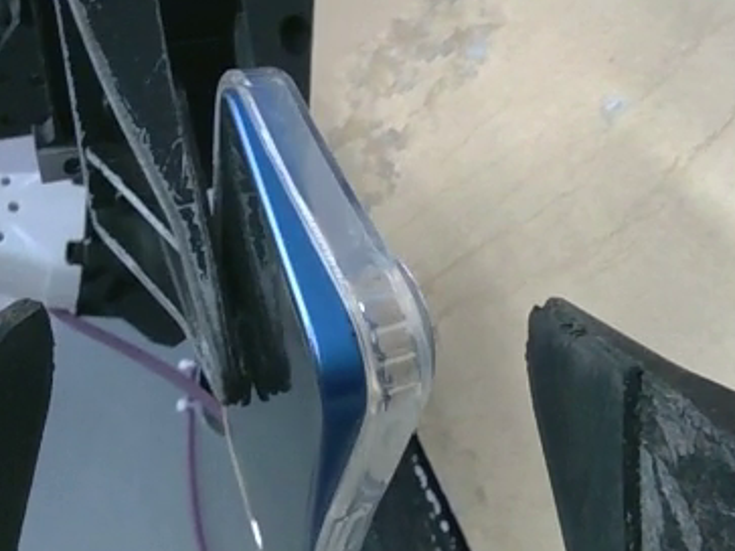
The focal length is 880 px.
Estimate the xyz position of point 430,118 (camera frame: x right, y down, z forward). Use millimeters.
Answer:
(35, -91, 510)

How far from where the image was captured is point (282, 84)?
158 mm

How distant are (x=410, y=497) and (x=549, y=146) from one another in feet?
0.610

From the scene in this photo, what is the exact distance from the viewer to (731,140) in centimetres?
36.3

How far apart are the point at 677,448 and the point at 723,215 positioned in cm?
28.9

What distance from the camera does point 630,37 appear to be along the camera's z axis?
16.28 inches

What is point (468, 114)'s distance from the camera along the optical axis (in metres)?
0.486

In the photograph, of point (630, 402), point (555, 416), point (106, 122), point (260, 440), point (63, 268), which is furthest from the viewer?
point (63, 268)

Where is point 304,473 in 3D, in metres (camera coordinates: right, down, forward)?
(-0.012, 0.036, 0.161)

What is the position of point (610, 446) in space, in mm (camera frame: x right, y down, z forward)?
(30, 21, 114)

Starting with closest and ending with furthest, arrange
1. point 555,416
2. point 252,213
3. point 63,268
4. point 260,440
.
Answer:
point 555,416, point 252,213, point 260,440, point 63,268

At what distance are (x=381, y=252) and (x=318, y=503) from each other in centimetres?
5.3

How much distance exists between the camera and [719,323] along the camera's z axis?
13.75 inches

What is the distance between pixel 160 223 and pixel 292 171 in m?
0.071

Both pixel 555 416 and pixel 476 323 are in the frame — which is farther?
pixel 476 323

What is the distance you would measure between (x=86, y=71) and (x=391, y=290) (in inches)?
4.70

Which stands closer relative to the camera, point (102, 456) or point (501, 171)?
point (501, 171)

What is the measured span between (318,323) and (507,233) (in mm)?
320

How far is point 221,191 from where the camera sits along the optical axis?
0.615 feet

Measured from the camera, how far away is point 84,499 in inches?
28.17

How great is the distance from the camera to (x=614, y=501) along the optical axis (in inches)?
4.42

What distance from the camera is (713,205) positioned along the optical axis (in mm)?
362
